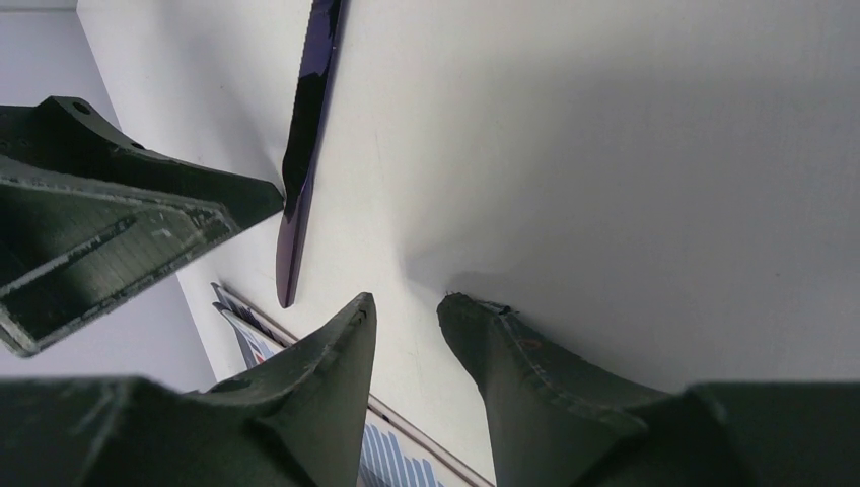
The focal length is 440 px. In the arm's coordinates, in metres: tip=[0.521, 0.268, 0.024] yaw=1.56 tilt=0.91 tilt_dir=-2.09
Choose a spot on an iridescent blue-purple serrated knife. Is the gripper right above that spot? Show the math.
Iridescent blue-purple serrated knife: at (291, 256)
Where the gripper would land: (427, 291)
Gap right in the picture ≈ -0.102 m
Gap up in the picture ≈ -0.027 m (as if seen from straight overhead; perspective puts the point's pixel above the landing spot)
Picture right, in the arm's axes = (cos(yaw), sin(yaw)) = (cos(1.56), sin(1.56)) = (0.011, 1.000)
Picture up, in the arm's axes = (-sin(yaw), cos(yaw)) = (-1.000, 0.011)
Move = gap right × picture right + gap up × picture up = -0.102 × (0.011, 1.000) + (-0.027) × (-1.000, 0.011) = (0.026, -0.102) m
Target = tip + move = (0.521, 0.268) + (0.026, -0.102) = (0.547, 0.166) m
Distance to move = √(0.026² + (-0.102)²) = 0.105 m
Lined up (within 0.02 m)? 0.105 ≥ 0.02, so no
